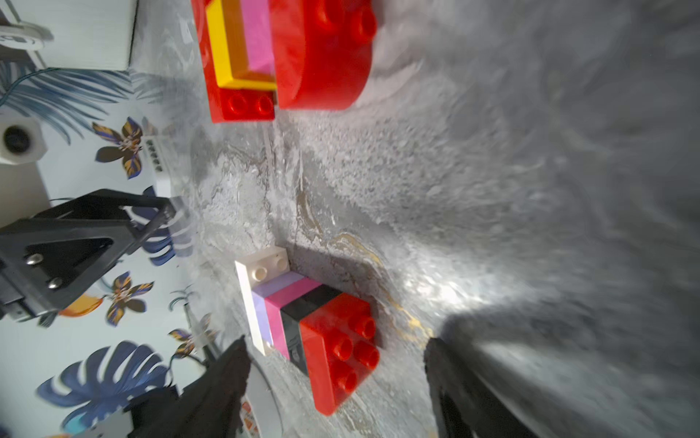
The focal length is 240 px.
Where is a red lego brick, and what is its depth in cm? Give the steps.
Location: (339, 329)
Opposite edges: (305, 360), (374, 347)
Span in the image = √((374 - 305)² + (360 - 347)²) = 70 px
Real span ≈ 3.4 cm
Depth = focal length × real span / span in the image = 240 × 3.4 / 70 = 11.7 cm
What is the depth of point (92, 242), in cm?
20.7
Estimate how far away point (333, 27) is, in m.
0.077
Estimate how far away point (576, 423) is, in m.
0.072
